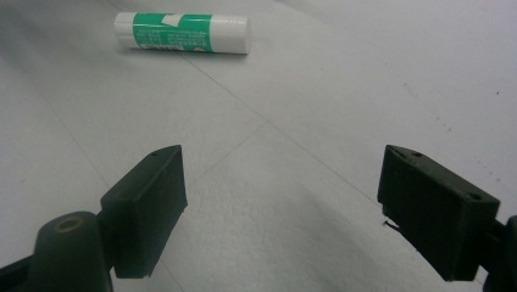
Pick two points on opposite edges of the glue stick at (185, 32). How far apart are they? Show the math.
Real size ≈ 9.8 cm
Opposite edges: (114, 29), (250, 35)
Size in the image = √((250 − 114)² + (35 − 29)²) = 136 px
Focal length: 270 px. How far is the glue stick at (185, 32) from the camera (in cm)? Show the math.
Depth = focal length × real size / size in the image = 270 × 9.8 / 136 = 19.5 cm
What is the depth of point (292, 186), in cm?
14.1
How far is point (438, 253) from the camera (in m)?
0.071
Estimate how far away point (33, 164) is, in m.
0.154
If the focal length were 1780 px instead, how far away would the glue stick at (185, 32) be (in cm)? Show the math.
Depth = focal length × real size / size in the image = 1780 × 9.8 / 136 = 128.3 cm
